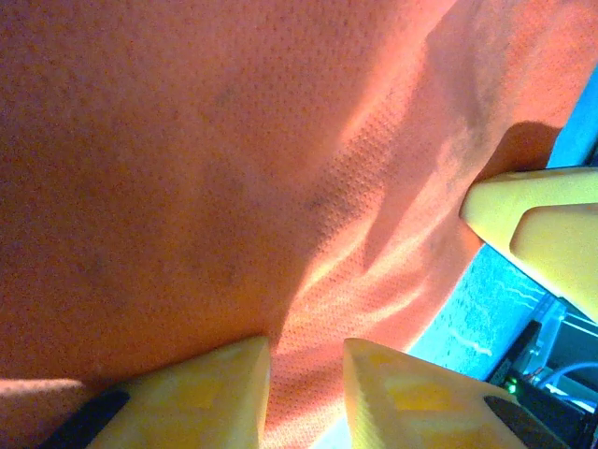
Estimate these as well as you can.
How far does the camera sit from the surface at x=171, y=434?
About 5.6 centimetres.
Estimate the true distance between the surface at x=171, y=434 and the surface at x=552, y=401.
About 36.9 centimetres.
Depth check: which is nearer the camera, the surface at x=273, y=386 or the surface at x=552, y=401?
The surface at x=273, y=386.
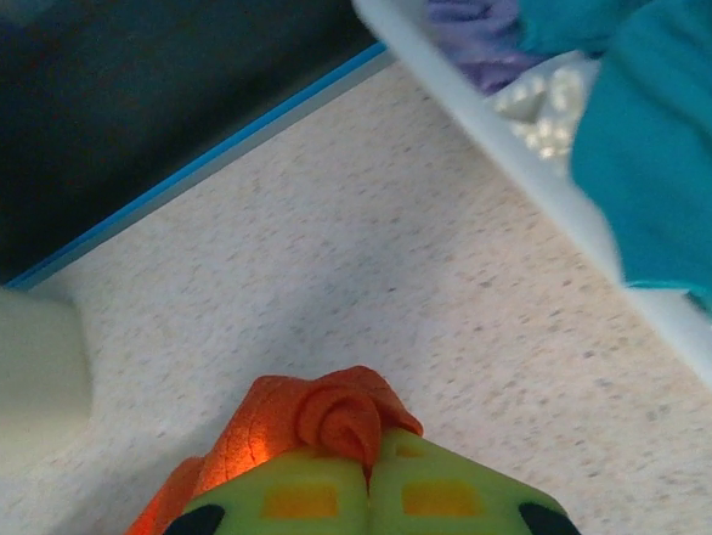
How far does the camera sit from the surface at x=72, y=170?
About 39.2 centimetres.
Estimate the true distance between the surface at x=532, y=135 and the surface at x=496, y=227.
About 6.8 centimetres.
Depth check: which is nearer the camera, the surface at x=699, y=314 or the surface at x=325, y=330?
The surface at x=699, y=314.
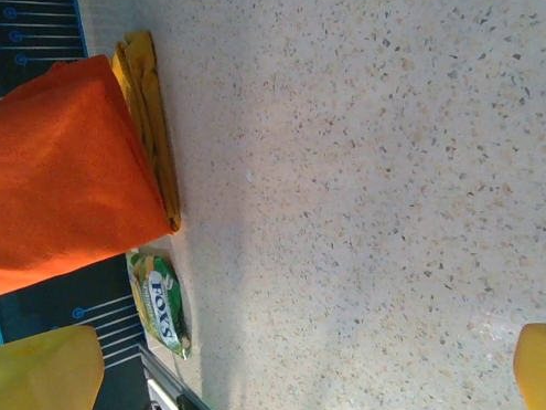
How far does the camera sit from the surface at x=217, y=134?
About 36.9 centimetres.
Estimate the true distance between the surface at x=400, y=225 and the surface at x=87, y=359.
About 16.3 centimetres.
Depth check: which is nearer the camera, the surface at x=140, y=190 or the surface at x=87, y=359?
The surface at x=87, y=359.
